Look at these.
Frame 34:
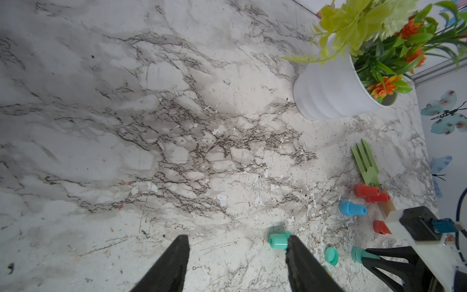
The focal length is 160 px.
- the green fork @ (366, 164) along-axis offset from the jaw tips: 26.0 centimeters
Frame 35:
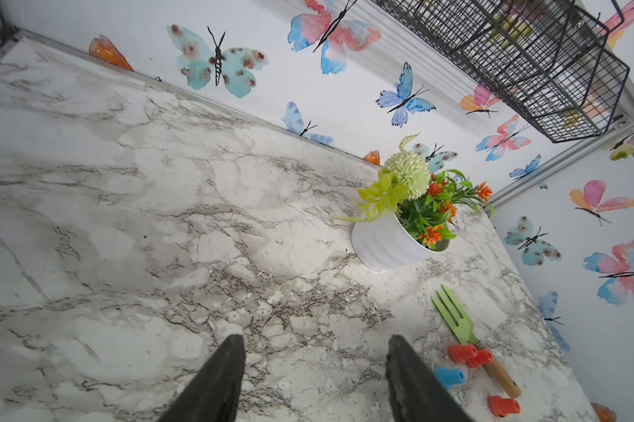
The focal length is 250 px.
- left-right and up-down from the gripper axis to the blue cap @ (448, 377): 19.7 centimeters to the right and 29.0 centimeters down
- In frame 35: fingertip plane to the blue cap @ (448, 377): 15.6 centimeters
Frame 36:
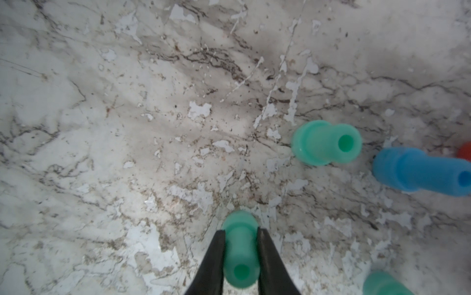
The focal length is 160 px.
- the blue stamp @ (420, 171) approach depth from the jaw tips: 1.5 centimeters
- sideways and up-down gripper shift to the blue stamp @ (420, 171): 10.2 centimeters to the right and 3.5 centimeters up
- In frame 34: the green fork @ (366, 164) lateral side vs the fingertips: right
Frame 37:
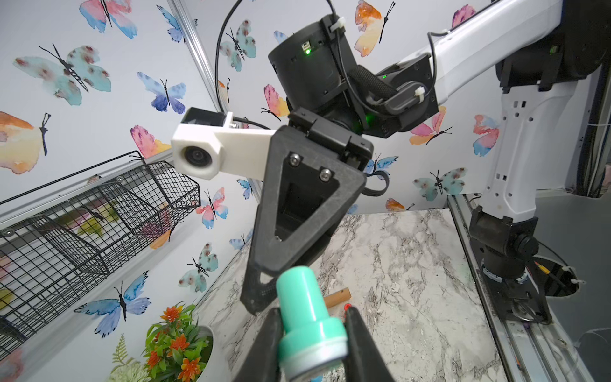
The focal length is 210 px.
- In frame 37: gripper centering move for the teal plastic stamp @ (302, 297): 0.2 centimeters to the left and 1.7 centimeters up
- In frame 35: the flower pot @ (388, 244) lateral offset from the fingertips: 11.1 centimeters to the right
